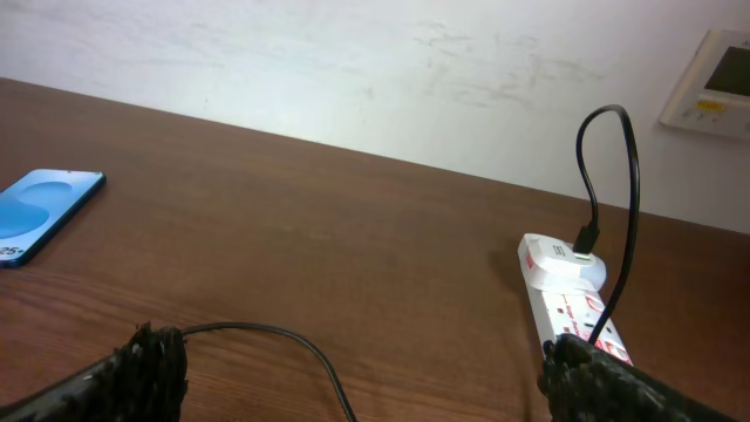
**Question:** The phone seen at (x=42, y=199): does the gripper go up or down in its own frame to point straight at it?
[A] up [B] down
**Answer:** [B] down

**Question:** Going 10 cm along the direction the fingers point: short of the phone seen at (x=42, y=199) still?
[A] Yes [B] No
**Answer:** [A] Yes

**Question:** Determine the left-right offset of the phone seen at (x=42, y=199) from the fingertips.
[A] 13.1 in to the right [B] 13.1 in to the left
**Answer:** [B] 13.1 in to the left

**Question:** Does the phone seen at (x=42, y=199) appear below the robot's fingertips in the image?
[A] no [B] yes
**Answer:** [A] no

